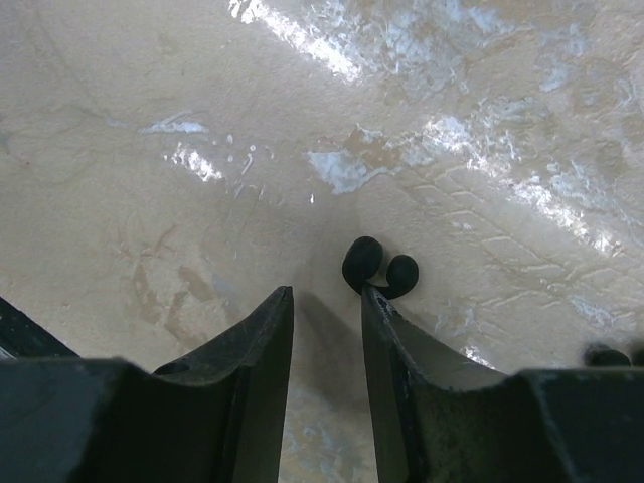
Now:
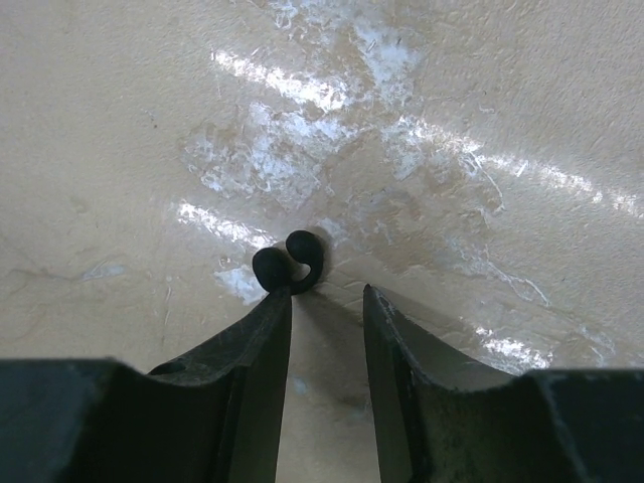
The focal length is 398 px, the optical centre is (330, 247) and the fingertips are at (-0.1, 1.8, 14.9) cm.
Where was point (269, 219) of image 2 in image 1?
[388, 105]
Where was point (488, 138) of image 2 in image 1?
out of view
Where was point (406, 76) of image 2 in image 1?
out of view
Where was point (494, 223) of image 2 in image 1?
[631, 159]
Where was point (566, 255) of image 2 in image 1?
out of view
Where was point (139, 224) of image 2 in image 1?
[234, 81]
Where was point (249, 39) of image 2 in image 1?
out of view
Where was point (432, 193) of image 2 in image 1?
[574, 113]
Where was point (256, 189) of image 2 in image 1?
[381, 69]
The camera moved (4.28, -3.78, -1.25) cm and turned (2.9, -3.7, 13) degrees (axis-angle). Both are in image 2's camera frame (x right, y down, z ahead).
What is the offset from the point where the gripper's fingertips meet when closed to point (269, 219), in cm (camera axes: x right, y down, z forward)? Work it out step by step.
In image 1: (388, 105)
Lens distortion: small
Corrected for the turn = (388, 105) rotated by (-2.9, 3.7, -13) degrees = (382, 114)
Parallax in x = 382 − 269 = 113 px
Pixels from centre = 382 − 330 = 52 px
Depth = (focal length × move right − pixels from centre × move ahead) / parallax = (398 × 4.28 − 52 × (-1.25)) / 113 = (1703.44 − (-65)) / 113 = 1768.44 / 113 = 15.6 cm
Right of the camera = (x − centre x) × depth / focal length = (269 − 330) × 15.6 / 398 = -2.4 cm
Down from the camera = (y − centre y) × depth / focal length = (219 − 247) × 15.6 / 398 = -1.1 cm
Offset = (right, down, depth) − fingertips = (-2.4, -1.1, 15.6) − (-0.1, 1.8, 14.9) = (-2.3, -2.9, 0.7) cm
Is that point where the fingertips would close? no
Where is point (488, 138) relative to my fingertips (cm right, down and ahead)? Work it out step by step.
In image 1: out of view, so can't triangulate
Estimated depth ≈ 13.5 cm
Right of the camera = (x − centre x) × depth / focal length = (488 − 330) × 13.5 / 398 = 5.4 cm
Down from the camera = (y − centre y) × depth / focal length = (138 − 247) × 13.5 / 398 = -3.7 cm
Offset = (right, down, depth) − fingertips = (5.4, -3.7, 13.5) − (-0.1, 1.8, 14.9) = (5.5, -5.5, -1.4) cm
Is that point where the fingertips would close? no
